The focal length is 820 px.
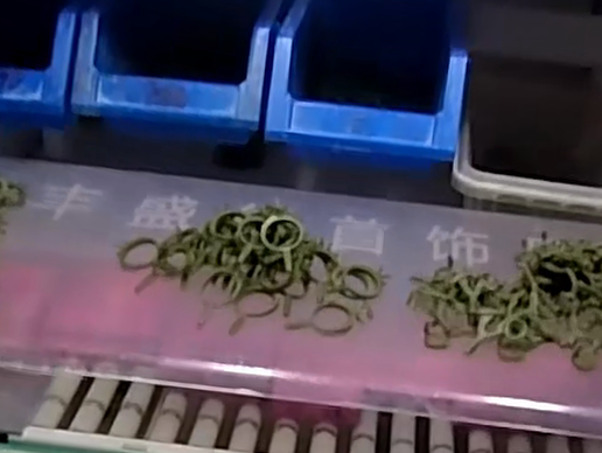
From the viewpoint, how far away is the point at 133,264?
43.7 centimetres

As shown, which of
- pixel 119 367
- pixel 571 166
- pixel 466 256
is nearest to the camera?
pixel 119 367

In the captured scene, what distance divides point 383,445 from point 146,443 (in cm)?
13.6

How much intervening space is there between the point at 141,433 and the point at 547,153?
0.39m

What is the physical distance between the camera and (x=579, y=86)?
65.7cm

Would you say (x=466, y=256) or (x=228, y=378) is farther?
(x=466, y=256)

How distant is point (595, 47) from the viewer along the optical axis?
0.62m

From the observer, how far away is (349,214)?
494 millimetres

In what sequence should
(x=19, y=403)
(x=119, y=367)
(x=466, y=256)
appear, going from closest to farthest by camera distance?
(x=119, y=367) < (x=466, y=256) < (x=19, y=403)

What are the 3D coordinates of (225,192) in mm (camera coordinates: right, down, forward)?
(-46, -21, 510)

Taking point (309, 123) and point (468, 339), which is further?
point (309, 123)

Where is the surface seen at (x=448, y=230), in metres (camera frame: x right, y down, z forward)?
(0.088, 0.002, 0.482)

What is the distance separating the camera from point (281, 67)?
0.52m

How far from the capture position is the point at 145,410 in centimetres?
49.5

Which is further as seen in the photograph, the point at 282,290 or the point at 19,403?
the point at 19,403

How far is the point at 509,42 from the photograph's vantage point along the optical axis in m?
0.63

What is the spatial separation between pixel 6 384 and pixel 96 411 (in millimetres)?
66

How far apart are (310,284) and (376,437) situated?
0.376 feet

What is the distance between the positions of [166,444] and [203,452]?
0.074 feet

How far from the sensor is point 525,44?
62.9 cm

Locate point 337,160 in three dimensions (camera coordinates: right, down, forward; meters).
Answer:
(0.034, -0.061, 0.755)

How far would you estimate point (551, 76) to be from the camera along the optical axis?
65.6 centimetres

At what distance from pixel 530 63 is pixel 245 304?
361 millimetres
